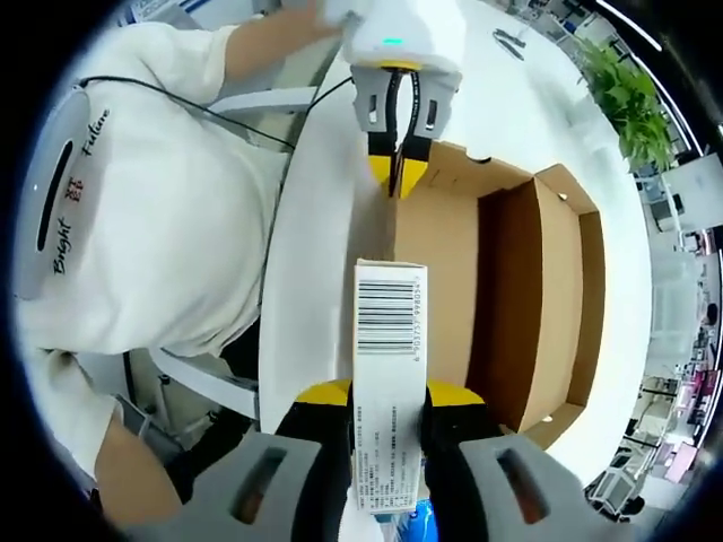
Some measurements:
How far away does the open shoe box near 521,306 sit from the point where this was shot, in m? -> 0.223 meters
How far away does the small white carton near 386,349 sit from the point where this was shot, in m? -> 0.082 meters
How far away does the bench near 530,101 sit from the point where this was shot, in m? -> 0.367 meters
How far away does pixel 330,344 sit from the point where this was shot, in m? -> 0.244 meters
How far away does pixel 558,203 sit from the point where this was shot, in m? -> 0.230 meters
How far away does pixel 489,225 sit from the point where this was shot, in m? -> 0.289 meters
